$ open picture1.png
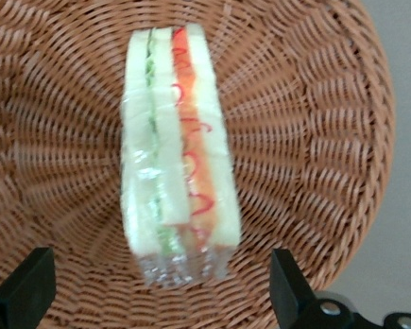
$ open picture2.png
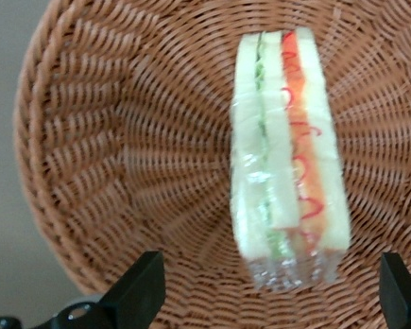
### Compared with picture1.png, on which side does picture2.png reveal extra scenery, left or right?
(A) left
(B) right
A

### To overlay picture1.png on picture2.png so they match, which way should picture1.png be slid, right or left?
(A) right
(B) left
A

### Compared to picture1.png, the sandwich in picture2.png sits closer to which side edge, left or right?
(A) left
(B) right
B

